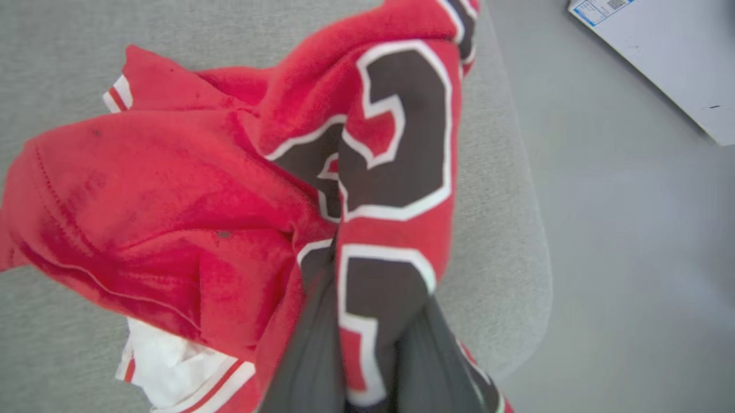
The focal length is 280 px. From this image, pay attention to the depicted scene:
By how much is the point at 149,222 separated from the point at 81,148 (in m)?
0.048

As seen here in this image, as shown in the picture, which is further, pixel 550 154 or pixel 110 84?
pixel 550 154

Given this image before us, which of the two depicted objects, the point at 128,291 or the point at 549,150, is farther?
the point at 549,150

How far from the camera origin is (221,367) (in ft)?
0.466

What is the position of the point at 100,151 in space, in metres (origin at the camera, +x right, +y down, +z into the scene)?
(-0.132, -0.025, 0.133)

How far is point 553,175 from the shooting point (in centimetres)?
68.8

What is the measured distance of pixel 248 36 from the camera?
166 mm

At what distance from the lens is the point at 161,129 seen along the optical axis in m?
0.134

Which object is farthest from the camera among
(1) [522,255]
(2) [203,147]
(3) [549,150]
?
(3) [549,150]

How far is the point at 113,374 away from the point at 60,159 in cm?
11.6

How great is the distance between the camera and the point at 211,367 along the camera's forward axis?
0.463ft

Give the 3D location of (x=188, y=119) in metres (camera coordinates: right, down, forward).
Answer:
(-0.088, -0.042, 0.137)

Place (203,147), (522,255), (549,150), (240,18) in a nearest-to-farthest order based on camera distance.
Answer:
(203,147) < (240,18) < (522,255) < (549,150)

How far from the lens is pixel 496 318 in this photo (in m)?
0.204

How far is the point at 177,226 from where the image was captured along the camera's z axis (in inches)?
5.58

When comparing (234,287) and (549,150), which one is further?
(549,150)

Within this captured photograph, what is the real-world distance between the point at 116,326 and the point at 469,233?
8.70 inches

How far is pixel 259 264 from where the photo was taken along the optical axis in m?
0.137

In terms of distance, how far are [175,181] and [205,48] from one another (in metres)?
0.082

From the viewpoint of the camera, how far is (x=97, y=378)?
0.142 meters

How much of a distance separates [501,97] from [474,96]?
1.02 inches

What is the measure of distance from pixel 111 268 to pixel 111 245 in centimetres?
1.2

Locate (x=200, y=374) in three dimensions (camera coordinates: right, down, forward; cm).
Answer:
(-8.5, 8.8, 13.9)
